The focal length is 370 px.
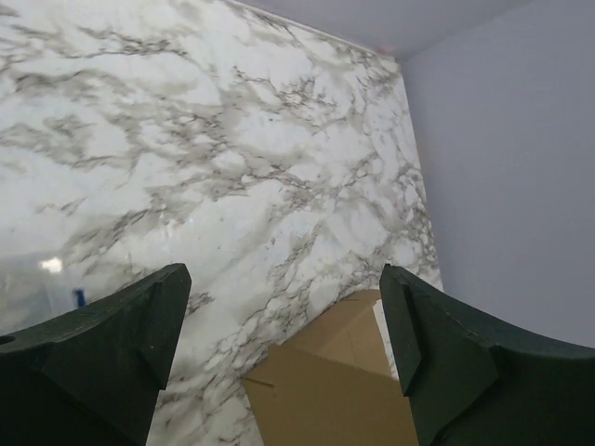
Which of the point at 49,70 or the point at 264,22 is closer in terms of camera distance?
the point at 49,70

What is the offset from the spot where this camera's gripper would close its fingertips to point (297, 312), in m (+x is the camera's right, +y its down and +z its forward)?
(0.002, 0.086, 0.299)

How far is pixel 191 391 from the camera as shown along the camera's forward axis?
335 millimetres

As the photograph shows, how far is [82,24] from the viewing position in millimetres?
304

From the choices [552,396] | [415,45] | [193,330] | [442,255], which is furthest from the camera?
[442,255]

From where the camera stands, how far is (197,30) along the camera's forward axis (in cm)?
39.1

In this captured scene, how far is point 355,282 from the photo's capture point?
547 mm

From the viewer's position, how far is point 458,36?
704 millimetres

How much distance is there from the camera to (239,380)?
37.5 centimetres

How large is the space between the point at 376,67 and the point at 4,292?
65.1 centimetres

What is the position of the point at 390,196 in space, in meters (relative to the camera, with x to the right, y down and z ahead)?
(0.163, -0.056, 0.660)

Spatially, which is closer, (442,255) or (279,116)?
(279,116)

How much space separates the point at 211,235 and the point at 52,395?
1.010 feet

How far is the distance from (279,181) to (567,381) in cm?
41.8

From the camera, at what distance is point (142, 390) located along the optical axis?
0.107 metres

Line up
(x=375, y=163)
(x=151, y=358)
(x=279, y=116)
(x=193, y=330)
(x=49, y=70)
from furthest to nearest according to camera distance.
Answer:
(x=375, y=163)
(x=279, y=116)
(x=193, y=330)
(x=49, y=70)
(x=151, y=358)

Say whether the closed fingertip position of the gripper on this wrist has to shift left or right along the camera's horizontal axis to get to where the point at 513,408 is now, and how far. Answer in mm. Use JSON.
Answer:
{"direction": "right", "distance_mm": 43}

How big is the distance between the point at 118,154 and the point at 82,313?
0.258m

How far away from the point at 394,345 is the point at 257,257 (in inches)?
11.48

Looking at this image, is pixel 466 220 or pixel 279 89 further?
pixel 466 220

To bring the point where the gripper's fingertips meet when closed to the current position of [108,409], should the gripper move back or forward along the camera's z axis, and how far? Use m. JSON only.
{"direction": "back", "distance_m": 0.062}

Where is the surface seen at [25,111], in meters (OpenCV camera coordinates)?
(-0.204, -0.086, 0.267)

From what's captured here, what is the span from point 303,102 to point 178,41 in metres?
0.190

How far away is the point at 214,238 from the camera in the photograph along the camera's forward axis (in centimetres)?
37.4

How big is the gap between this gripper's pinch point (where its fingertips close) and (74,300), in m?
0.211

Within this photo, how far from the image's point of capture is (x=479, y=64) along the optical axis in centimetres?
69.1

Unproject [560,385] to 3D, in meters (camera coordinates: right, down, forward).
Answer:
(0.036, 0.022, 0.050)
